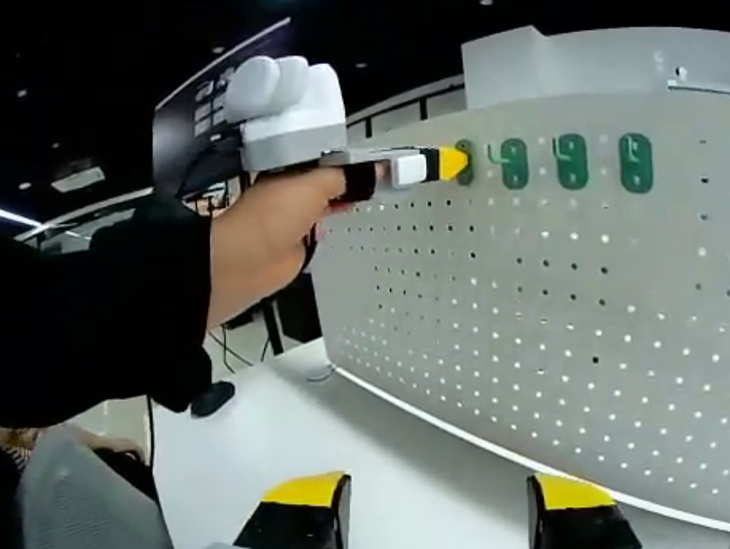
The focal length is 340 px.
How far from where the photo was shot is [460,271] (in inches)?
12.88

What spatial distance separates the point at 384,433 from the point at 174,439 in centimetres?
35.4

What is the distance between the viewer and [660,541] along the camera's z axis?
13.4 centimetres

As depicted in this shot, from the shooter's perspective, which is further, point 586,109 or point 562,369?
point 562,369

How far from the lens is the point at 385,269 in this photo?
424 millimetres

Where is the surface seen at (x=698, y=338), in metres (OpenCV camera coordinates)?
(0.234, 0.037, 0.147)

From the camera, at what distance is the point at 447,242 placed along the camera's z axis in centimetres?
33.2

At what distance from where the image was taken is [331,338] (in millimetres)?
597

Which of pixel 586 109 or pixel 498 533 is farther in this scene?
pixel 498 533

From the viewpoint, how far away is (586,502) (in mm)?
60

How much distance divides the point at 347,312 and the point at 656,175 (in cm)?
44.9

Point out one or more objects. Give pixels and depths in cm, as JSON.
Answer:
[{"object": "white table", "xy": [430, 503], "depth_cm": 28.0}]

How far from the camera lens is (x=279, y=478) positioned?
0.350 metres

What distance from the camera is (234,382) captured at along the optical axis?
0.626 meters

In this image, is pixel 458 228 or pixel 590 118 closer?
pixel 590 118

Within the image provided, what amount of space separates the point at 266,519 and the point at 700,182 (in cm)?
28.6

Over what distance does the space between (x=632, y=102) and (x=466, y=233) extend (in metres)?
0.195

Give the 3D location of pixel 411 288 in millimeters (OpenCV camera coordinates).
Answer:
(54, 17, 393)
